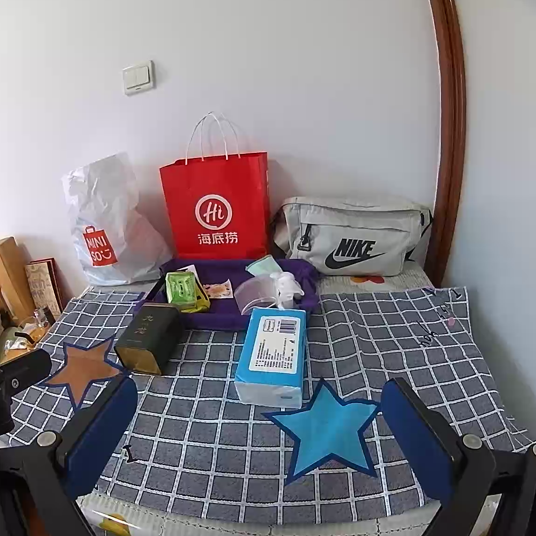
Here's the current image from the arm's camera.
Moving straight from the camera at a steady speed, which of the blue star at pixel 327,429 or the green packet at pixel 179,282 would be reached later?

the green packet

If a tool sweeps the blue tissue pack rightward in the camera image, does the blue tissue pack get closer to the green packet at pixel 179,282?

no

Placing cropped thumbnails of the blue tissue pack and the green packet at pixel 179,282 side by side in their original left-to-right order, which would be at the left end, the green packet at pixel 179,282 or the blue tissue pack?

the green packet

